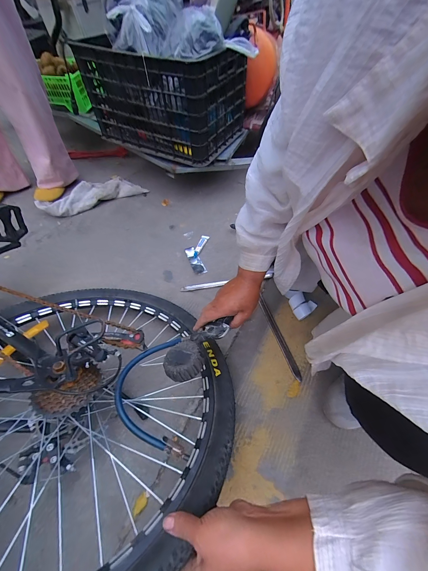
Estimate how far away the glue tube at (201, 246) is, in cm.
81.9
